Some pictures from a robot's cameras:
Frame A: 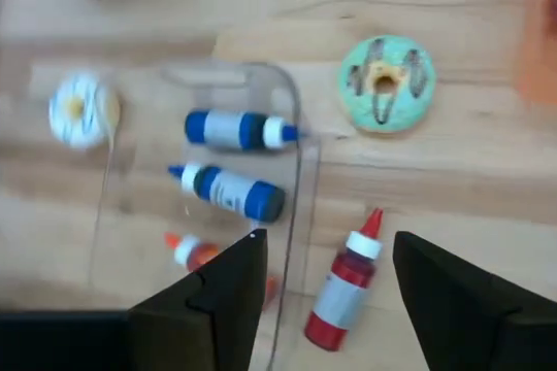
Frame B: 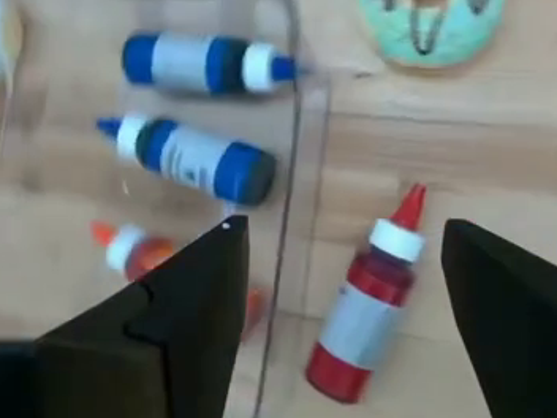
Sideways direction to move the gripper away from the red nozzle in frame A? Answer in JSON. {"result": "left"}
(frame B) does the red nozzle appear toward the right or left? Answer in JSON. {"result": "right"}
